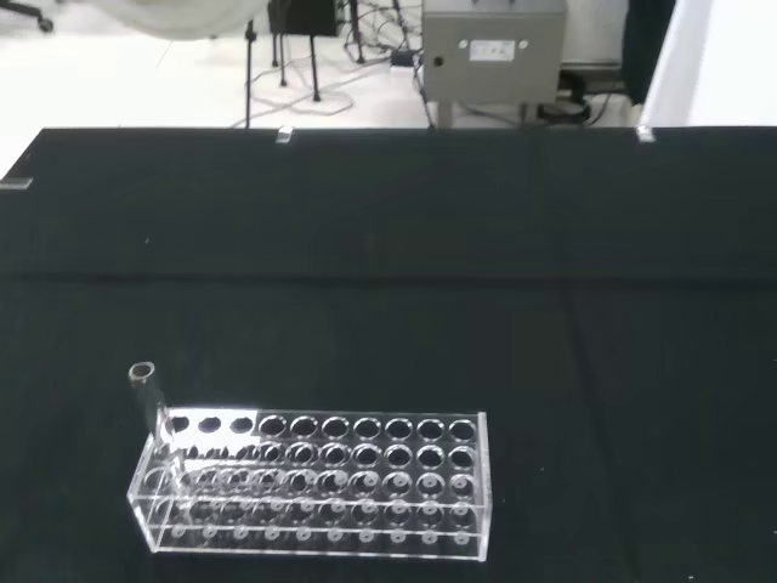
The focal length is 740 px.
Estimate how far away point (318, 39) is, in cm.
315.2
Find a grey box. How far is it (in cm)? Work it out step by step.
Position in the image: (492, 55)
Edge pixels: (424, 52), (561, 52)
Span in pixels = 561 - 424 = 137 px
Real span ≈ 41.6 cm
Distance = focal length · real span / span in pixels = 740 · 41.6 / 137 = 224.7 cm
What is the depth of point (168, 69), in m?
2.968
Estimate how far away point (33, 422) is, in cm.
65.6
